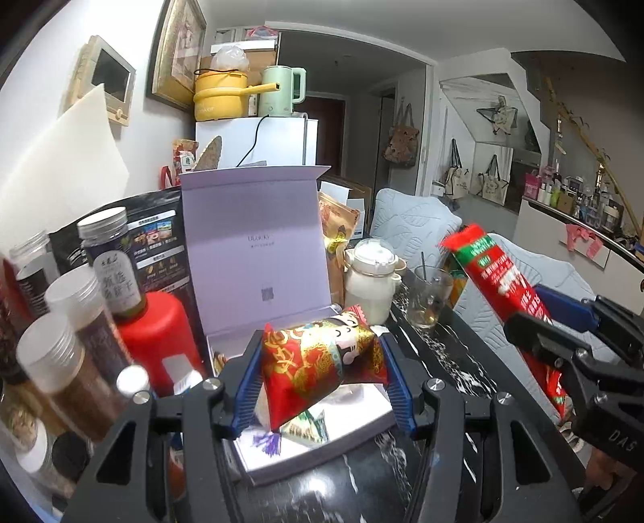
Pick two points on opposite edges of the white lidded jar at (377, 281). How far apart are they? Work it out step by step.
Real size ≈ 9.6 cm
Endpoints: (345, 276), (397, 285)
Apparent size = √((397 - 345)² + (285 - 276)²) = 53 px
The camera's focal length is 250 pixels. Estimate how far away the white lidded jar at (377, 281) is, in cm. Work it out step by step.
Depth = focal length · real size / apparent size = 250 · 9.6 / 53 = 45.3 cm
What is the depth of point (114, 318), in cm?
19.5
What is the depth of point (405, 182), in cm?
217.2
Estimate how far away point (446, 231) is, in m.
0.599
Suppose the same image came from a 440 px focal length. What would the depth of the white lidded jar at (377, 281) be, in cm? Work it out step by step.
Depth = focal length · real size / apparent size = 440 · 9.6 / 53 = 79.7 cm
